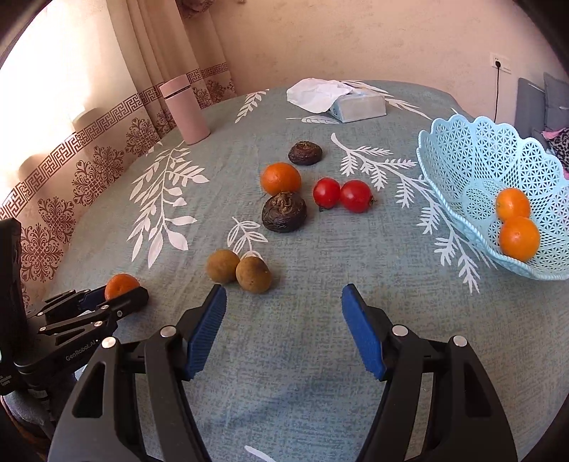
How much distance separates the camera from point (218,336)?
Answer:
13.8 cm
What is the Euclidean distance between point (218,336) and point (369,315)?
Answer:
10.5 cm
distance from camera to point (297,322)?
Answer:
13.7 cm
